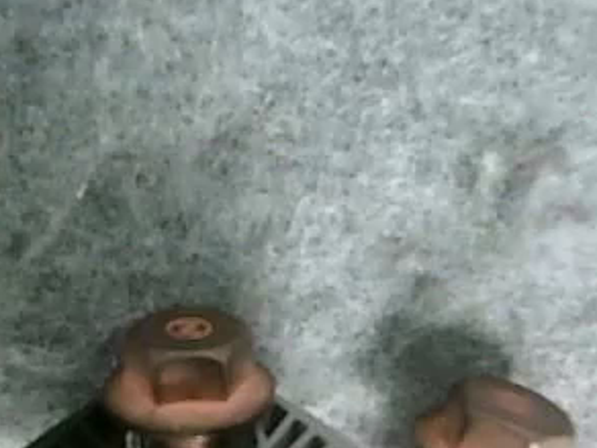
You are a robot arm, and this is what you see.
What depth does the camera see the surface at <295, 105> at (cm)? Return JSON.
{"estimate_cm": 10.3}

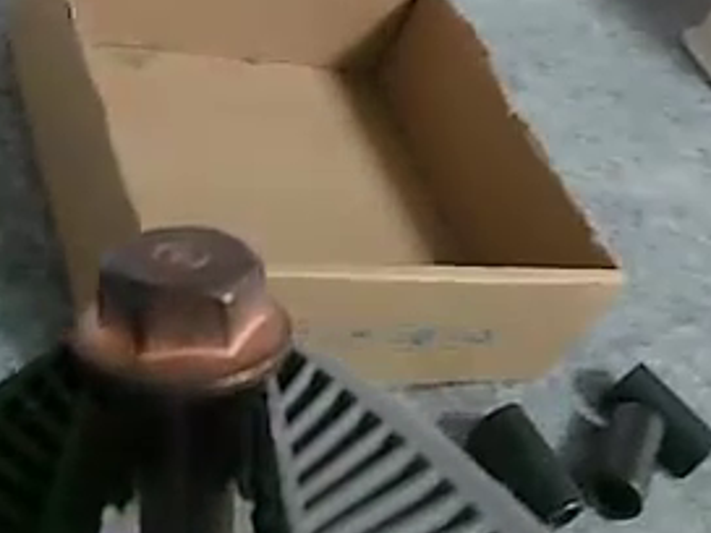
What depth does the camera see the copper bolt near <181, 296> at (cm)? Return JSON.
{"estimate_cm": 11.3}

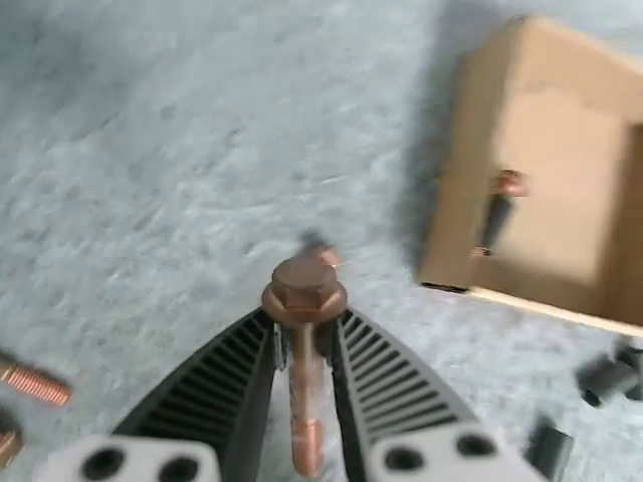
What depth does the camera see the surface at <394, 136> at (cm)? Return JSON.
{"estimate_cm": 27.0}

